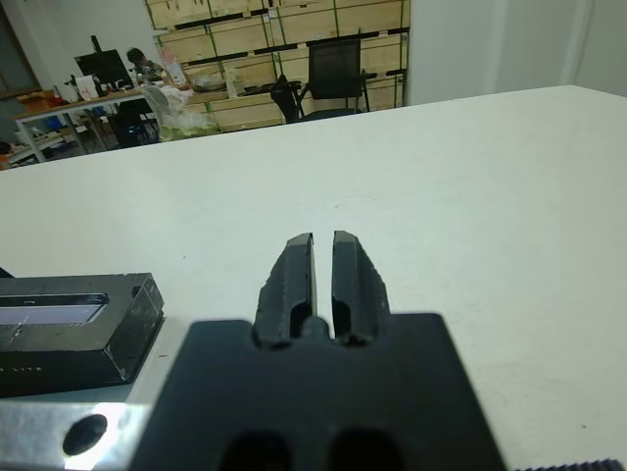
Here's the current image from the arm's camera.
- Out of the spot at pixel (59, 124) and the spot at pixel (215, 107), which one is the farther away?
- the spot at pixel (59, 124)
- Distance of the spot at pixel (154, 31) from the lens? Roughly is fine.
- 2.4 m
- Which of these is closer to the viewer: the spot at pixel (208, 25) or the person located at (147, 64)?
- the spot at pixel (208, 25)
